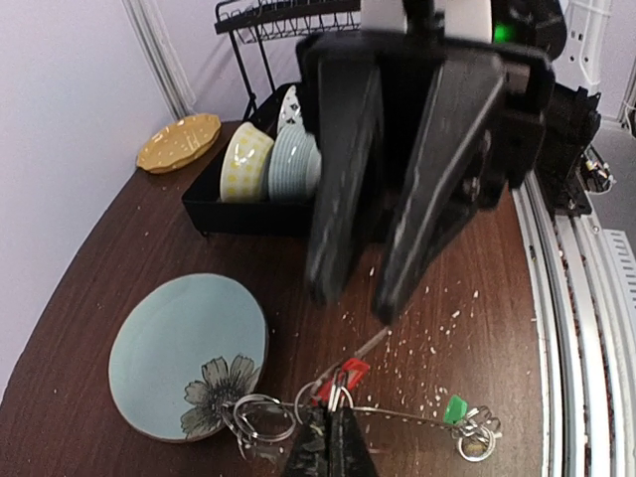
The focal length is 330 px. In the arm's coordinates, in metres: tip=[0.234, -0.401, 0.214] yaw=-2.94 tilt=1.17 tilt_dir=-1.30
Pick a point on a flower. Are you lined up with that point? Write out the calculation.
Flower: at (221, 392)
Going straight down, the gripper lands at: (372, 465)
Gap right in the image ≈ -0.142 m
Gap up in the image ≈ 0.067 m
Image right, in the arm's axes = (cos(yaw), sin(yaw)) = (cos(-2.94), sin(-2.94)) = (-0.980, -0.200)
Image up, in the arm's axes = (-sin(yaw), cos(yaw)) = (0.200, -0.980)
Move = gap right × image right + gap up × image up = -0.142 × (-0.980, -0.200) + 0.067 × (0.200, -0.980) = (0.153, -0.037) m
Goal = tip + move = (0.234, -0.401) + (0.153, -0.037) = (0.387, -0.438) m
Length of the move = √(0.153² + (-0.037)²) = 0.157 m
Lined up (within 0.02 m)? 0.157 ≥ 0.02, so no
